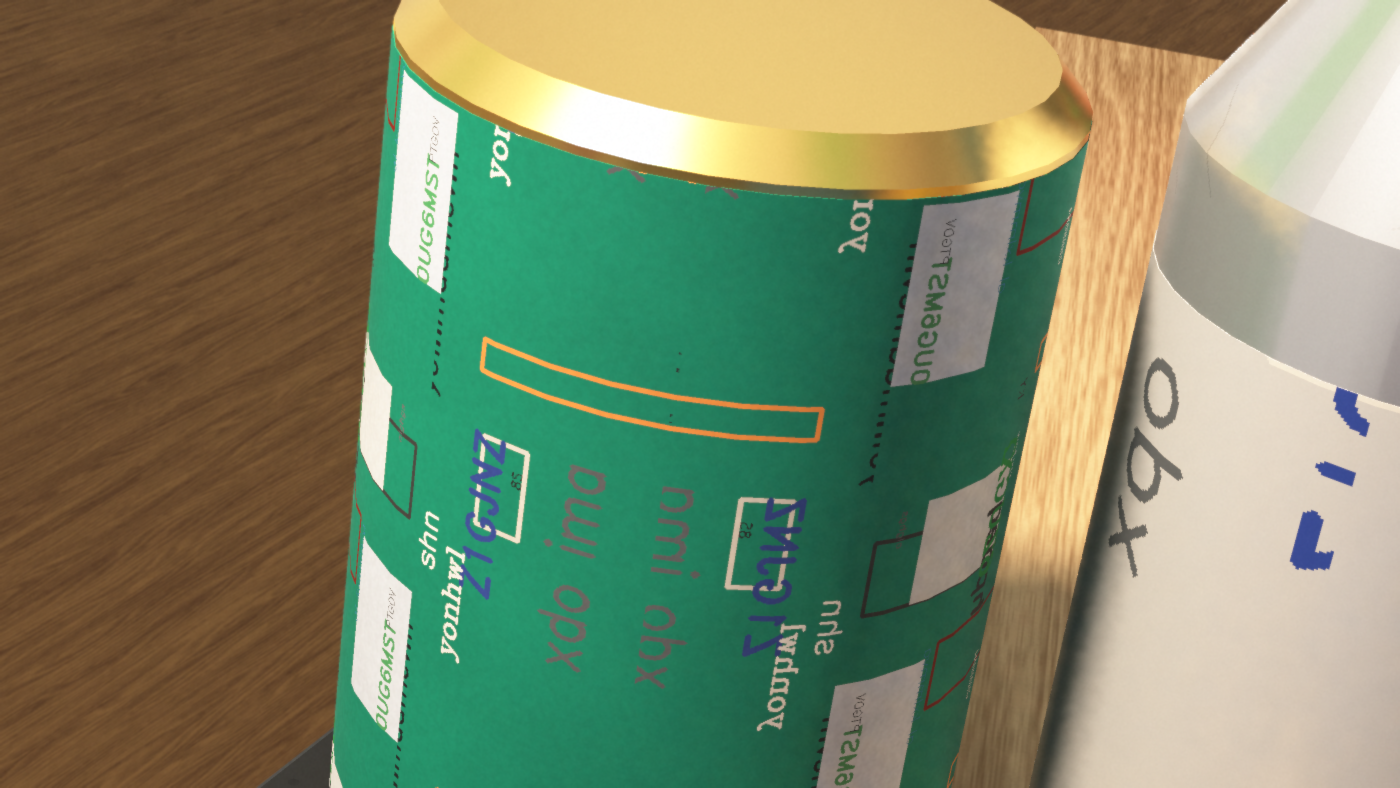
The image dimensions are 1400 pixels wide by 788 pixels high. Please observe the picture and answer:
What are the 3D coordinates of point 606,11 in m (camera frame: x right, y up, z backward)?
(-0.010, 0.039, -0.260)

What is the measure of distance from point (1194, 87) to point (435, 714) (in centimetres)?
41.0

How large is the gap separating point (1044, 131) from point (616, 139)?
0.147ft

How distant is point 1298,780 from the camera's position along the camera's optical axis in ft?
0.85

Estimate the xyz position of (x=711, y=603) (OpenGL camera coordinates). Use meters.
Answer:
(0.001, -0.021, -0.253)

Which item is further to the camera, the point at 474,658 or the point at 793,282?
the point at 474,658

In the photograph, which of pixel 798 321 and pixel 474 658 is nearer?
pixel 798 321

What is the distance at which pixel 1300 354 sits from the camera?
0.25 metres

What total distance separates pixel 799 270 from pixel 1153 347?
0.05 m

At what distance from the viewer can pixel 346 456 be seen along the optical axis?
2094 mm

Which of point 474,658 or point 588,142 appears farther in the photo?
point 474,658

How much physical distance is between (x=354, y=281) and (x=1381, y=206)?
7.253 ft

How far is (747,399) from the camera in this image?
9.55 inches

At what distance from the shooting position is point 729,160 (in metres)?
0.23

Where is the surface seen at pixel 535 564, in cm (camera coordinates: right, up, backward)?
(-1.7, -1.7, -25.5)

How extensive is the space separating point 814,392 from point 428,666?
2.17 inches

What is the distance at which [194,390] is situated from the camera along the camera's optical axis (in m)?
2.16

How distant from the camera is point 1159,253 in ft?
0.88

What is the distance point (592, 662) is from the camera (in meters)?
0.26

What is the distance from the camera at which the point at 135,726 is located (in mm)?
1709

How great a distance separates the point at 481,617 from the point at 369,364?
3.1 centimetres
